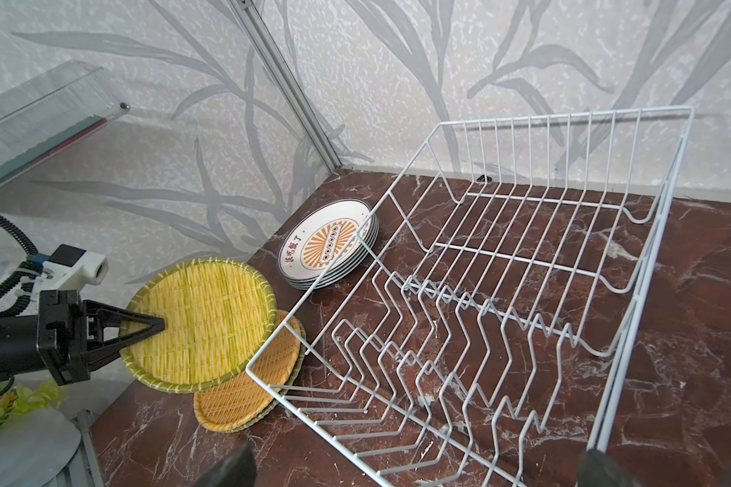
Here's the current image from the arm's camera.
[INFO] the yellow woven round plate at pixel <212, 297> width estimate: 0.172 metres
